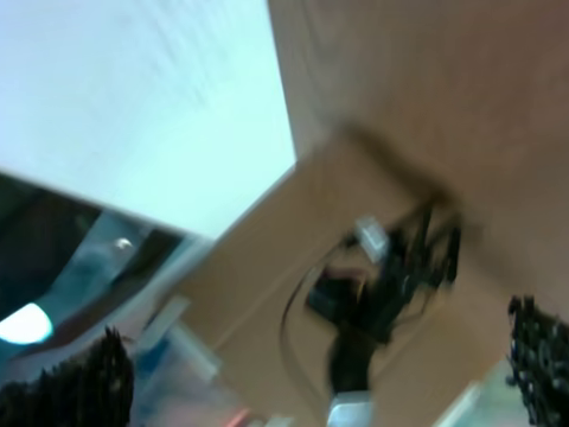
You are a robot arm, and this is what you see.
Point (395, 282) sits 523 mm from the camera.
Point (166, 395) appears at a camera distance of 1225 mm.
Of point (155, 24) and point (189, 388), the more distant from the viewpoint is point (189, 388).
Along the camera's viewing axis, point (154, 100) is 501 mm out.
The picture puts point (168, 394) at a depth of 1225 mm.
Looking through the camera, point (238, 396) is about 1128 mm away.
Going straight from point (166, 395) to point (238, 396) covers 258 mm.
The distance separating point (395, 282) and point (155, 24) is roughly 427 mm.
